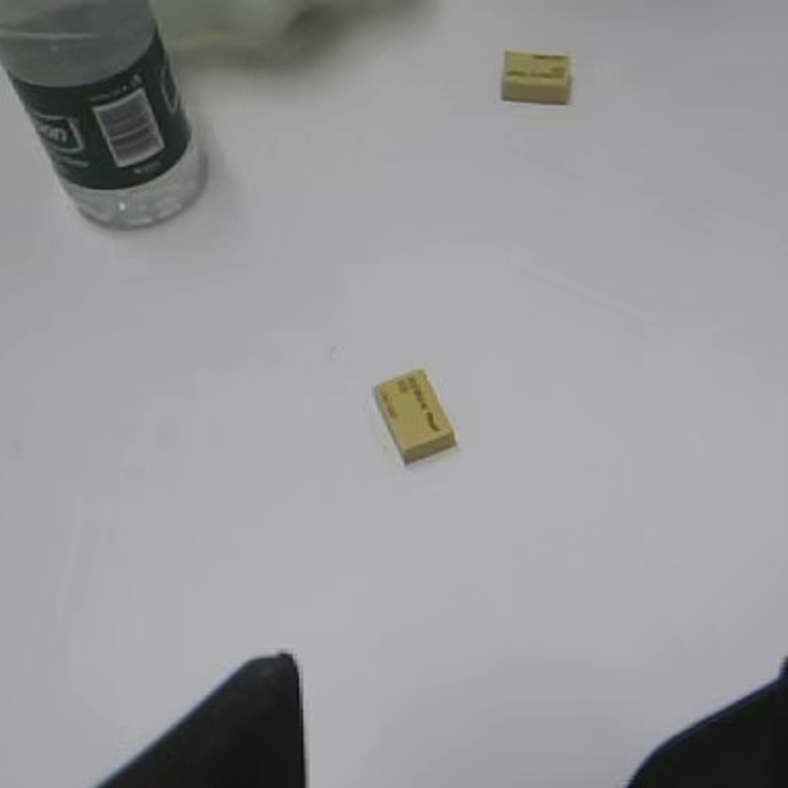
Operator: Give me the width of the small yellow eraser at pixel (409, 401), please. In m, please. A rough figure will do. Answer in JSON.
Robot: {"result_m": 0.02}
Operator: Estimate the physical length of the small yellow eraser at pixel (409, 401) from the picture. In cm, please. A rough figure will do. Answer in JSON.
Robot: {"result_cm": 3}
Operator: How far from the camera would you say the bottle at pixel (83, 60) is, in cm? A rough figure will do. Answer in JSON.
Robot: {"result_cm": 37}
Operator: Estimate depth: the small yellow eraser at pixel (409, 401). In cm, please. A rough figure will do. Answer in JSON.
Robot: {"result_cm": 39}
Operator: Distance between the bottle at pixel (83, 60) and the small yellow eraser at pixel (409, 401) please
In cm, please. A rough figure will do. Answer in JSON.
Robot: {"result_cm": 17}
